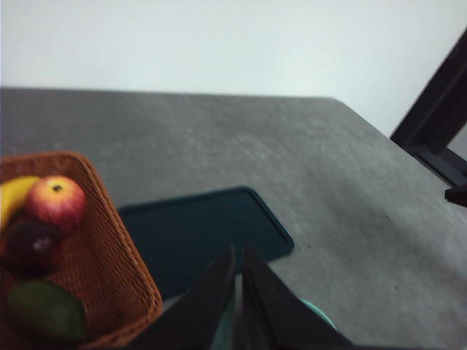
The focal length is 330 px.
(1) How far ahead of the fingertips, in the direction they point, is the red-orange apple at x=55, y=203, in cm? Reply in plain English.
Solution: The approach depth from the fingertips to the red-orange apple at x=55, y=203 is about 25.3 cm.
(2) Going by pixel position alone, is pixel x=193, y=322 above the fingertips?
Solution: No.
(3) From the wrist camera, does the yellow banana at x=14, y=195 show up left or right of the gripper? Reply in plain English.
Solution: In this image, the yellow banana at x=14, y=195 sits on the gripper's left.
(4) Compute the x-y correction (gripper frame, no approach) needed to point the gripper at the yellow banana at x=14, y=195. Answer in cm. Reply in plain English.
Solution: Aligning the claw with the yellow banana at x=14, y=195 in the gripper's own frame takes 27.9 cm left and 9.7 cm down.
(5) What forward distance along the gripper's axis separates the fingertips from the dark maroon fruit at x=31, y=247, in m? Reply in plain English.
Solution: The remaining forward travel before the fingers are even with the dark maroon fruit at x=31, y=247 is 0.202 m.
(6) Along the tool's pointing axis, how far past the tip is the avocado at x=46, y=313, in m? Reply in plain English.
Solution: The approach-axis offset between the TCP and the avocado at x=46, y=313 is 0.151 m.
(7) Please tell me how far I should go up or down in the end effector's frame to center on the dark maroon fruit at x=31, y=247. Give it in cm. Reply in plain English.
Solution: The gripper's vertical error to the dark maroon fruit at x=31, y=247, expressed in its own frame, is 12.6 cm down.
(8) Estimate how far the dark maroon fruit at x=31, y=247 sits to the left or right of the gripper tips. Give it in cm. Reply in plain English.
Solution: The lateral shift required before the jaws line up with the dark maroon fruit at x=31, y=247 is 22.3 cm left.
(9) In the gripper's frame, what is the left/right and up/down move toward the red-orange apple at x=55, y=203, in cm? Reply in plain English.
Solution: To line the gripper up with the red-orange apple at x=55, y=203 in its own frame, it should move 21.8 cm left and 9.9 cm down.
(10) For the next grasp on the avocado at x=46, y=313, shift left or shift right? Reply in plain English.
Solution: The lateral correction needed for the avocado at x=46, y=313 is to the left.
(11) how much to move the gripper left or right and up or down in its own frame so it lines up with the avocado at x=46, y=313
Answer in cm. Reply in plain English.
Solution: To center the avocado at x=46, y=313 on the tool axis, the gripper moves 18.9 cm left and 16.8 cm down.
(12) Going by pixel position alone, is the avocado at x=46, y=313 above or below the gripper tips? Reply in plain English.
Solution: In the image, the avocado at x=46, y=313 is below the gripper tips.
